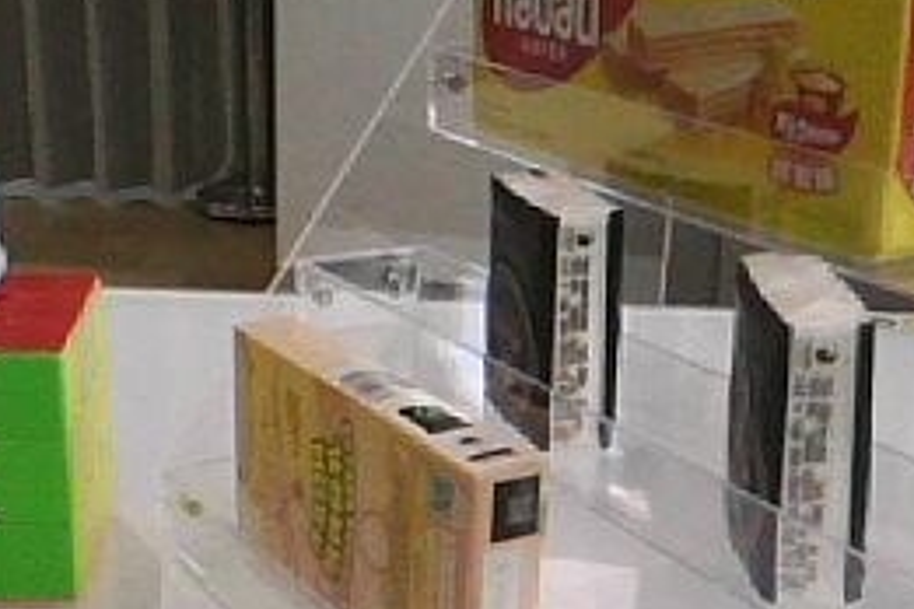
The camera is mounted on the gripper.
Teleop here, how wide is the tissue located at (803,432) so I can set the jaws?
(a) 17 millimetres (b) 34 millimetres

(b)

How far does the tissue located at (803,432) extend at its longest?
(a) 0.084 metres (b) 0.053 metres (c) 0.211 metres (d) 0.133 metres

(a)

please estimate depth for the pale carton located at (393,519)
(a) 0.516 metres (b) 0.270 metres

(a)

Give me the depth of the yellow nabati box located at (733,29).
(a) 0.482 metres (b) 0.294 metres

(a)

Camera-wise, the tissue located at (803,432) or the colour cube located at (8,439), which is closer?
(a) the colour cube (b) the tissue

(b)

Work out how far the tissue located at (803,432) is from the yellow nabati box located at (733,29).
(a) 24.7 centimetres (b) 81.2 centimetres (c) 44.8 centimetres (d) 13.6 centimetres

(d)

